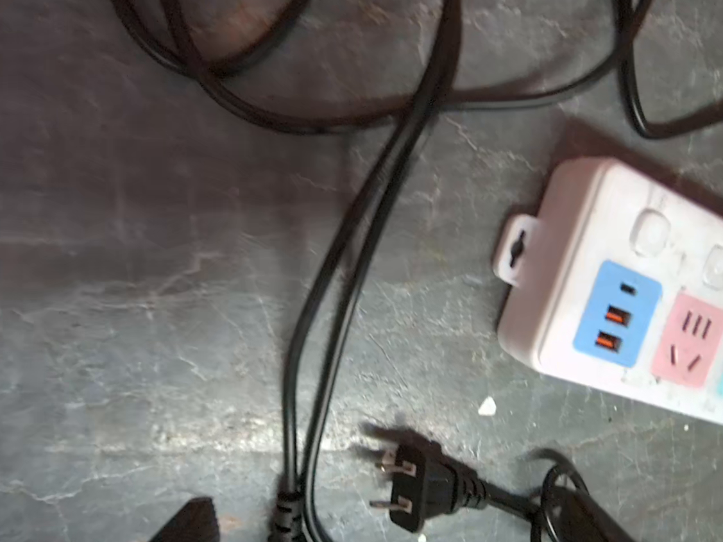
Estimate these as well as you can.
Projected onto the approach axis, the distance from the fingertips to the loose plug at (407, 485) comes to 2.2 in.
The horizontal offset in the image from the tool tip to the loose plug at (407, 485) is 0.3 in to the right.
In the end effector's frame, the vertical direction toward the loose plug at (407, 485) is down.
